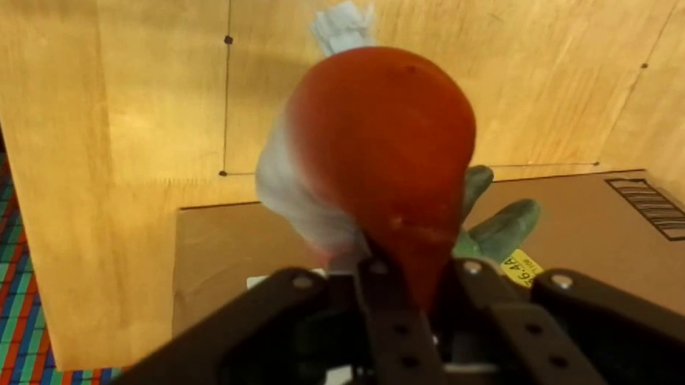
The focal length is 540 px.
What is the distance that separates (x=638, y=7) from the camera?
0.387 metres

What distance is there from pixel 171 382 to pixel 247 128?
0.986 ft

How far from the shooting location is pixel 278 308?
0.111 m

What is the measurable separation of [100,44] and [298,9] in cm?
12.3

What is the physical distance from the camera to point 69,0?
0.296 meters

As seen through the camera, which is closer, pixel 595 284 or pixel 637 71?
pixel 595 284

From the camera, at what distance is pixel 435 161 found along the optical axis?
5.72 inches

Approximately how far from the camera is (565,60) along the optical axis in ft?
1.316

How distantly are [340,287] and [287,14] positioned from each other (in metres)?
0.244

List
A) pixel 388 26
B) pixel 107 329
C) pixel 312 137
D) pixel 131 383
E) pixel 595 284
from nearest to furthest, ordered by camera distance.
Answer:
pixel 131 383, pixel 595 284, pixel 312 137, pixel 388 26, pixel 107 329

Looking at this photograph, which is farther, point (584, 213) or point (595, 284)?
point (584, 213)

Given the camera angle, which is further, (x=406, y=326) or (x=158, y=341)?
(x=158, y=341)

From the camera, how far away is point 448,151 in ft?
0.486

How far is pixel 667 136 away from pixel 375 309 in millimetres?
453

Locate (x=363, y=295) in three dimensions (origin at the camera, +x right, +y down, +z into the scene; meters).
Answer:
(0.004, 0.022, 0.116)

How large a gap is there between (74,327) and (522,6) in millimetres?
437

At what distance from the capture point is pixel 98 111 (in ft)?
1.126

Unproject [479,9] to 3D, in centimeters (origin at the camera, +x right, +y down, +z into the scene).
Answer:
(8.9, -12.0, 36.0)

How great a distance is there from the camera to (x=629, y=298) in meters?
0.122

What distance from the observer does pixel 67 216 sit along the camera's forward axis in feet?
1.273

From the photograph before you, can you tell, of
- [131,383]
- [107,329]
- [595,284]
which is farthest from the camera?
[107,329]

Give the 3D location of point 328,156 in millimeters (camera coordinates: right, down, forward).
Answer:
(-4, -10, 148)
